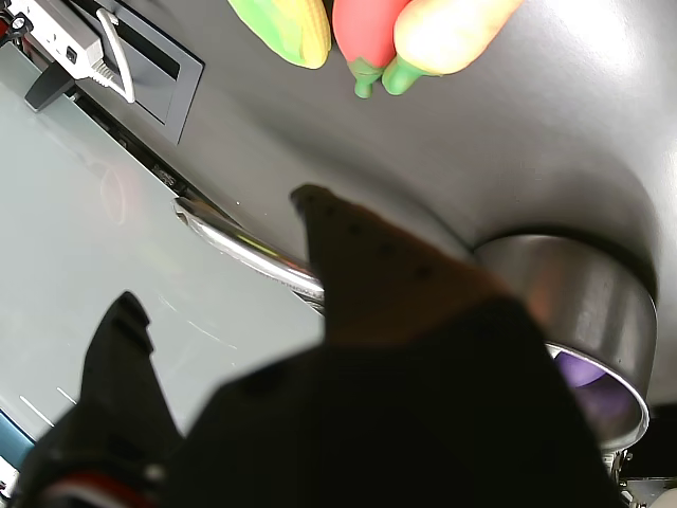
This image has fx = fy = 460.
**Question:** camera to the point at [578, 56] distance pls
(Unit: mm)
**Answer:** 196 mm

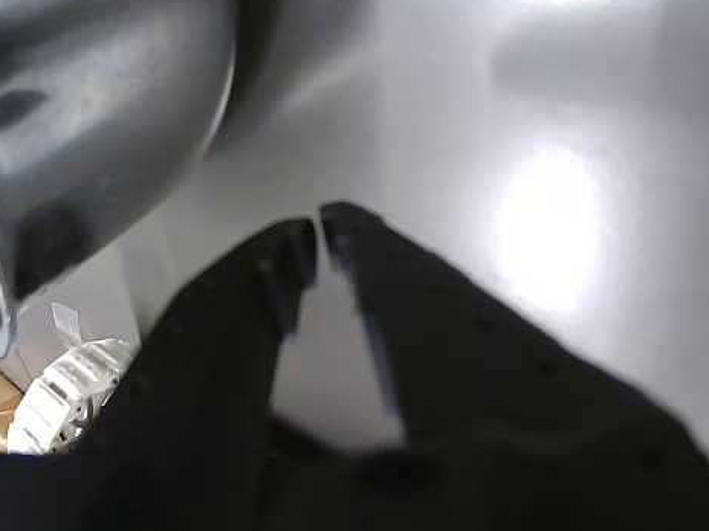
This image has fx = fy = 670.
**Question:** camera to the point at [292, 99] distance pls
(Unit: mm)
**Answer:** 194 mm

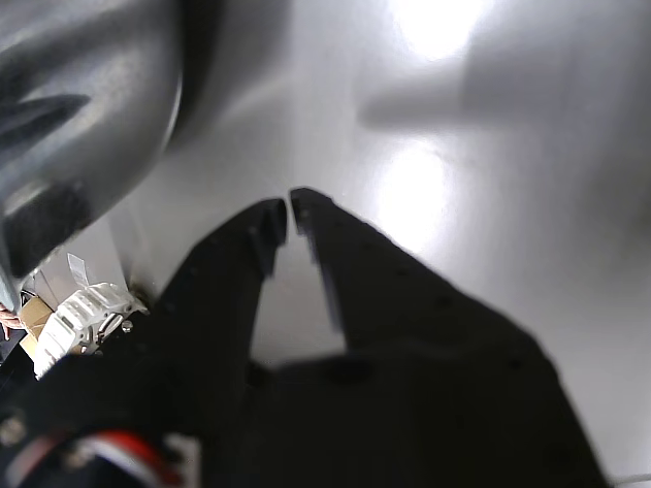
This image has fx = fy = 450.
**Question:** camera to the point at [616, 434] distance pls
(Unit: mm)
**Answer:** 156 mm

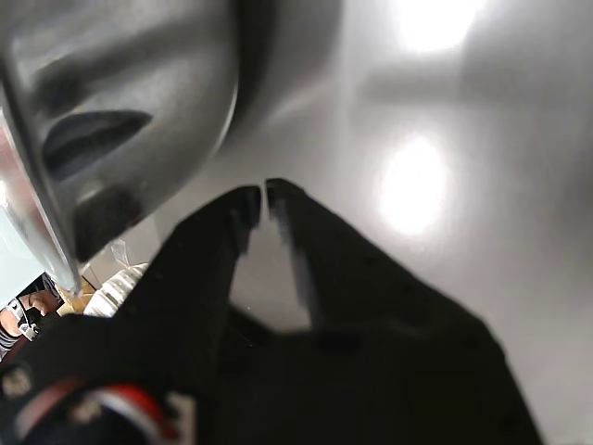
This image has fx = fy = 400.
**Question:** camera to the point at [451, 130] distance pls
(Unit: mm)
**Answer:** 123 mm

